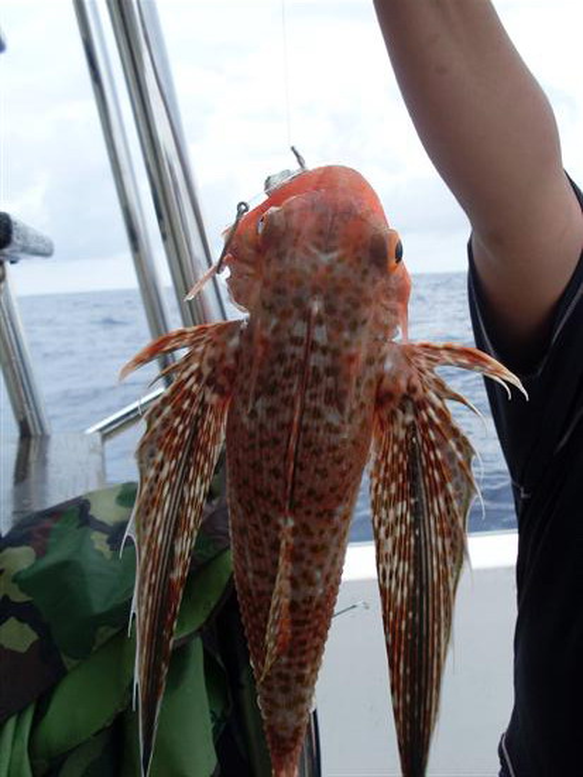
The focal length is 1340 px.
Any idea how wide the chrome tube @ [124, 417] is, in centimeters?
2.3 cm

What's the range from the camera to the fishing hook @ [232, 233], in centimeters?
61.2 cm

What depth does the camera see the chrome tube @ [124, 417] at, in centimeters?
168.4 cm

